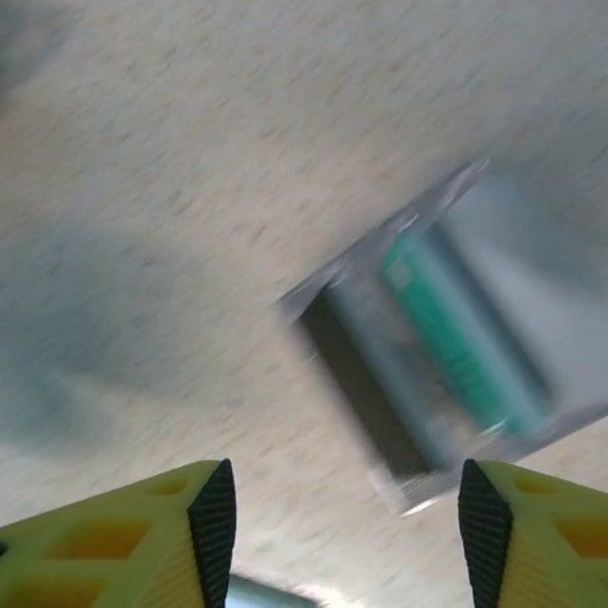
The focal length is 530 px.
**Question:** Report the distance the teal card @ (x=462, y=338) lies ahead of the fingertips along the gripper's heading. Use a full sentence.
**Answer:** For the fingertips to be even with the teal card @ (x=462, y=338), the arm must advance 3.8 in.

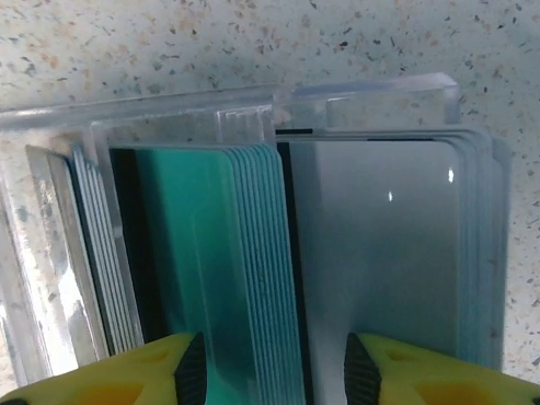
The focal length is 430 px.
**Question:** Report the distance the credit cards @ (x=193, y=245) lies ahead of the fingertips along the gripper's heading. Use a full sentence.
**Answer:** For the fingertips to be even with the credit cards @ (x=193, y=245), the arm must advance 0.4 in.

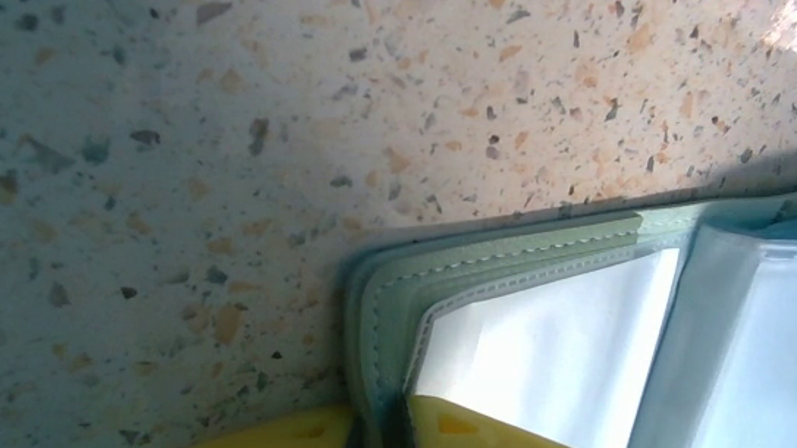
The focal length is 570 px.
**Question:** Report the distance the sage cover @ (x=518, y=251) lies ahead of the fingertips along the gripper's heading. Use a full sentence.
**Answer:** For the fingertips to be even with the sage cover @ (x=518, y=251), the arm must advance 0.5 in.

